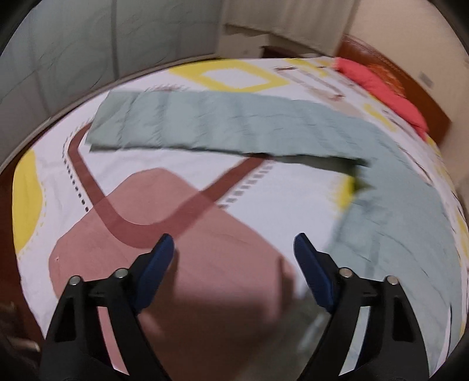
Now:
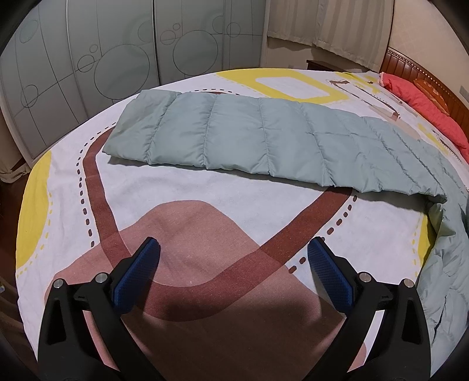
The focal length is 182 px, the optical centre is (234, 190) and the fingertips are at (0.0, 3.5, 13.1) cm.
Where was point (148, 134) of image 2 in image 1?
[120, 127]
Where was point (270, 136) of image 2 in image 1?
[207, 121]
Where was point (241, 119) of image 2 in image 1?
[186, 110]
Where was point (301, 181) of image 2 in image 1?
[227, 150]
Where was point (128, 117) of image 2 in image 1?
[102, 115]
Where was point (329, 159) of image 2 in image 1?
[252, 134]
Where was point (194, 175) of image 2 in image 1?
[155, 152]
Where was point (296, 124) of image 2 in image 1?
[227, 111]
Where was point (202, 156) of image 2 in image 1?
[159, 139]
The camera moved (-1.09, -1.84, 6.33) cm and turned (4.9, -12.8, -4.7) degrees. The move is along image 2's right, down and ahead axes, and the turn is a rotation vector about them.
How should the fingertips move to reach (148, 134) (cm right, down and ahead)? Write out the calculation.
Match in image 1: (120, 127)
Lens distortion: too large to triangulate
Depth: about 15.3 cm
Right of the camera: about -8.1 cm
Down from the camera: about -5.2 cm
From the fingertips = (right, down, depth) - fingertips = (-8.1, -5.2, 15.3) - (0.0, 3.5, 13.1) = (-8.1, -8.7, 2.2) cm
Between the fingers? no
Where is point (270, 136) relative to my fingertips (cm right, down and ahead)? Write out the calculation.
Match in image 1: (207, 121)
Lens distortion: too large to triangulate
Depth: about 15.5 cm
Right of the camera: about 3.2 cm
Down from the camera: about -4.8 cm
From the fingertips = (right, down, depth) - fingertips = (3.2, -4.8, 15.5) - (0.0, 3.5, 13.1) = (3.2, -8.3, 2.4) cm
Between the fingers? no
